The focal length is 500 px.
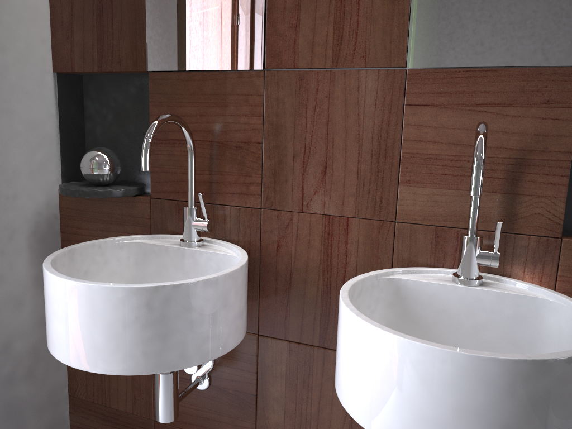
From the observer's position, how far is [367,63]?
1.03 metres

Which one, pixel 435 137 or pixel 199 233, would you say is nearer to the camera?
pixel 435 137

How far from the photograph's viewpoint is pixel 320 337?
1.17m

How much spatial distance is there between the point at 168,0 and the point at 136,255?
2.03ft

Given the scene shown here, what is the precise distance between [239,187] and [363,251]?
1.08 feet

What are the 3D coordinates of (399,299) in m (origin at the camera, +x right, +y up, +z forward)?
(0.23, -0.17, 1.00)

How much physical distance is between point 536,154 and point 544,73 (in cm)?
15

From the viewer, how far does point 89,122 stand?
1469 mm

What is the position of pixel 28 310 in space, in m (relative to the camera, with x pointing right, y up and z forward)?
(-0.70, -0.26, 1.34)

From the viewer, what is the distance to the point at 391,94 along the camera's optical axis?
1.02 meters

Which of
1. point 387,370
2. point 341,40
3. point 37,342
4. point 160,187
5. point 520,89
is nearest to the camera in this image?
point 387,370

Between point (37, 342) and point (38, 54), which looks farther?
point (37, 342)

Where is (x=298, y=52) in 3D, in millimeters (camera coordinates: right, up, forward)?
(26, 355, 1083)

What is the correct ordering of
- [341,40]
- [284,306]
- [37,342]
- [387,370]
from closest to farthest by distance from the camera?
[387,370]
[341,40]
[284,306]
[37,342]

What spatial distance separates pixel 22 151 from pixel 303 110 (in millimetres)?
745

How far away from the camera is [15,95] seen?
1.25m

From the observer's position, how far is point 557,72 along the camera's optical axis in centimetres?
91

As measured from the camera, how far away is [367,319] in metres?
0.74

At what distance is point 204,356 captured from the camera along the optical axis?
933 millimetres

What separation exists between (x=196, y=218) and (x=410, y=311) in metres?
0.53

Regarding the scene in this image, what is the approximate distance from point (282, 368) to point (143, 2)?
3.14 ft

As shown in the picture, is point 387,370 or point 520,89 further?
point 520,89

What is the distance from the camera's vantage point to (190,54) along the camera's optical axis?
3.86 feet
